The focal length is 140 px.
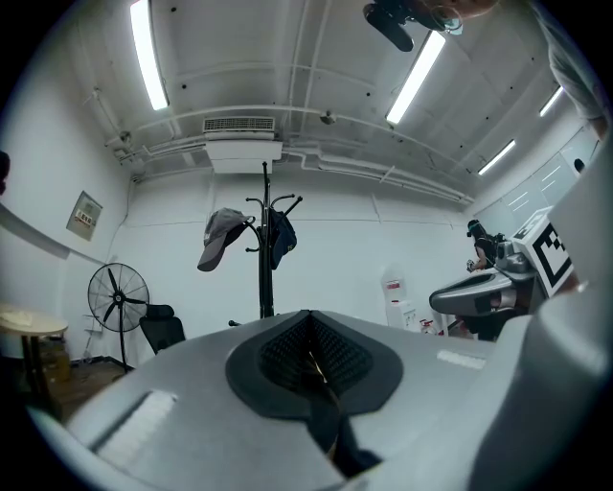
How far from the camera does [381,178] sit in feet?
6.863

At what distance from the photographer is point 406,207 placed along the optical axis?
254.6 cm

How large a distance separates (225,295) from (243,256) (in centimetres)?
48.8

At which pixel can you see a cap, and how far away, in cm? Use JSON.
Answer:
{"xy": [223, 238], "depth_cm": 45.6}

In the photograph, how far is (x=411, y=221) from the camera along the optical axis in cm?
242.9

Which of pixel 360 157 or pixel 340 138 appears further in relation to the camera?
pixel 360 157

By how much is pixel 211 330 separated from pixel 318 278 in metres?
1.338

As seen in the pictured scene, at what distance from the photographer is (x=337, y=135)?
2029 millimetres

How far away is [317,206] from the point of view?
6.863 ft

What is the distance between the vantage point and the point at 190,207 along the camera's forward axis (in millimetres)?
1684

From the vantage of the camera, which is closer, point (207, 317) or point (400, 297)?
point (207, 317)

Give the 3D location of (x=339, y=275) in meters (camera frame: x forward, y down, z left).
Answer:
(1.763, 0.422, -0.392)

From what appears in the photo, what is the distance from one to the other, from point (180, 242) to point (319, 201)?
200.3 cm

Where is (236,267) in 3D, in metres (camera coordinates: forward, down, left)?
(1.540, 0.286, 0.826)

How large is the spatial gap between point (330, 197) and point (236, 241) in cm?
153.3

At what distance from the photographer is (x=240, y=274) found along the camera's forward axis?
59.80 inches

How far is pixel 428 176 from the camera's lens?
2430mm
